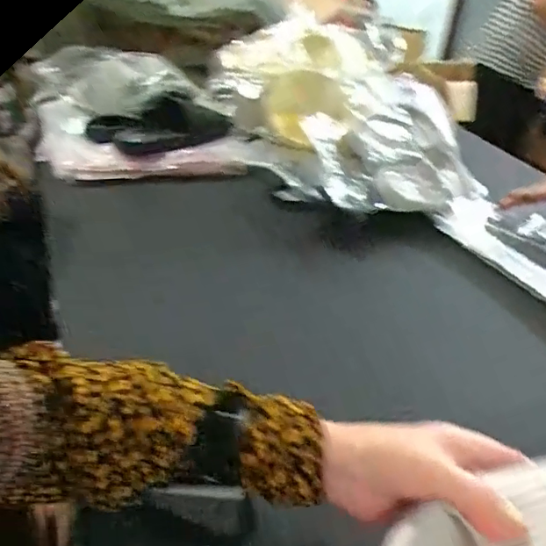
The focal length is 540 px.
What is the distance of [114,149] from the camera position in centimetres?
98.5

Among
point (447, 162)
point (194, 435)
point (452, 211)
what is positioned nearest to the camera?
point (194, 435)

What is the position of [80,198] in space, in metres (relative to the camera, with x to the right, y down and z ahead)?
(-0.347, -0.134, 0.978)

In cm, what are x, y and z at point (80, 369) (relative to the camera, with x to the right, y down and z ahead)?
(-13.7, 6.9, 38.5)

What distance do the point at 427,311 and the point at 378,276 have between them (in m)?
0.104

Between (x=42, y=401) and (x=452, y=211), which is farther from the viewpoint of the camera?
(x=452, y=211)

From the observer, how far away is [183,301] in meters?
1.086

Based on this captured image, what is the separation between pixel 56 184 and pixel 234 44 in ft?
1.596

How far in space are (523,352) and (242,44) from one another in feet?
2.631

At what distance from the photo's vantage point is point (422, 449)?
348mm

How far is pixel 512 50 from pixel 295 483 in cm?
232.9

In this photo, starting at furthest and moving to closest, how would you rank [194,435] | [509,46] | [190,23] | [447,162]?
1. [509,46]
2. [190,23]
3. [447,162]
4. [194,435]

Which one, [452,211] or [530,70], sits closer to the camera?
[452,211]

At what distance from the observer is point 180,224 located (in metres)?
0.991

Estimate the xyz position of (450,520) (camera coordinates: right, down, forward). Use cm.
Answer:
(10.7, 14.9, 32.7)

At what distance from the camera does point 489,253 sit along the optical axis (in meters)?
0.859

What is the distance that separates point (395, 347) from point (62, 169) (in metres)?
0.684

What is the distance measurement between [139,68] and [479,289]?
0.787m

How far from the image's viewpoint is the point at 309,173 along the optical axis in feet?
2.749

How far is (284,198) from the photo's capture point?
834 millimetres

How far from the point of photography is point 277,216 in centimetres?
88.6

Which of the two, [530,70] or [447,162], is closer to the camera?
[447,162]

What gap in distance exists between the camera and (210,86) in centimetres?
112.5
